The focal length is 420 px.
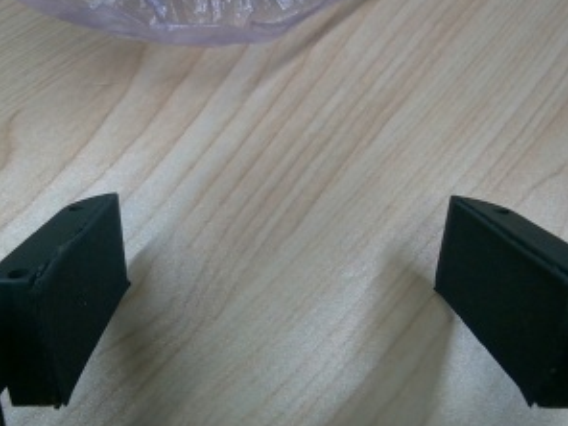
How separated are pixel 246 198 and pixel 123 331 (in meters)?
0.05

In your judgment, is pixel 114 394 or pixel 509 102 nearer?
pixel 114 394

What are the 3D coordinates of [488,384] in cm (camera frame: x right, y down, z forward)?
(4.7, 4.0, 9.9)

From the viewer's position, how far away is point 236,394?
9.2 centimetres

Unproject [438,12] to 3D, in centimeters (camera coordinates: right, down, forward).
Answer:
(5.5, -7.1, 15.3)

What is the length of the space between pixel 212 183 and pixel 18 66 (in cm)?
7.7

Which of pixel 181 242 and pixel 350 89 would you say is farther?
pixel 350 89

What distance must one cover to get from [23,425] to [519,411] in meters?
0.11

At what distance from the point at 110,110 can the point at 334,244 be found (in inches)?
3.05

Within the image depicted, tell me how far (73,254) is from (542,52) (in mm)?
160

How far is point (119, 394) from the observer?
0.09 metres

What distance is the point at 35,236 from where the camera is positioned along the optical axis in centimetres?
6.7

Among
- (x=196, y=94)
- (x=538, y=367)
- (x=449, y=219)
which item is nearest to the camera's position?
(x=538, y=367)

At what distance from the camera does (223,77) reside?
13.1 cm

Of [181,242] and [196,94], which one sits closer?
[181,242]

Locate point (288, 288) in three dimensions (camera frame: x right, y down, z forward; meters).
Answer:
(0.001, 0.019, 0.104)

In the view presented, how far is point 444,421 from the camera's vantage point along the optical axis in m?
0.10

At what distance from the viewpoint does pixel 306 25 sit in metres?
0.14

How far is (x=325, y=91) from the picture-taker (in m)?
0.13

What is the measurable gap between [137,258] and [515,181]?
10.8cm

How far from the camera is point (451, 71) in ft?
0.46

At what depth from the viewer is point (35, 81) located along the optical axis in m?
0.12

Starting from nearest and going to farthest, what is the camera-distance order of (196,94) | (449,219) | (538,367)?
(538,367) < (449,219) < (196,94)
